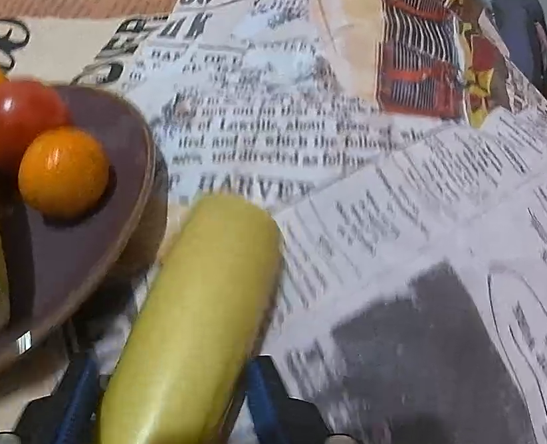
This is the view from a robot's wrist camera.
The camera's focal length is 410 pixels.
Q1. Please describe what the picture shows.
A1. A long yellow object lies between dark gripper fingers on a surface covered with a newspaper-style print, beside a dark plate holding round red and orange items.

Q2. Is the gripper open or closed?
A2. It appears open.

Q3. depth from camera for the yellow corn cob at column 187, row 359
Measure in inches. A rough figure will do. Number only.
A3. 4

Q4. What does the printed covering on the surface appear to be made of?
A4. Paper or fabric

